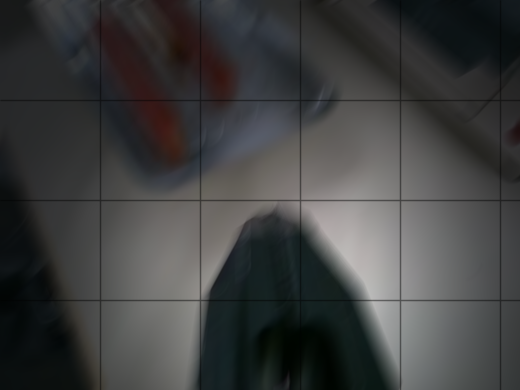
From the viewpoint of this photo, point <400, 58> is 24.1 centimeters away.
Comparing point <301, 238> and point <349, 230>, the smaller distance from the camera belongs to point <301, 238>.
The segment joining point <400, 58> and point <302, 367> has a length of 24.8 centimeters.
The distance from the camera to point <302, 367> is 6.1 centimeters.
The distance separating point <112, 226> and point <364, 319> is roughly 18.1 centimeters.
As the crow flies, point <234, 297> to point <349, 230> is 15.7 centimeters.
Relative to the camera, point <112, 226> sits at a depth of 20.3 centimeters.
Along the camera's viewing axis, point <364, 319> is 6.1 centimeters out.
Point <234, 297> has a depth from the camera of 6.3 centimeters.
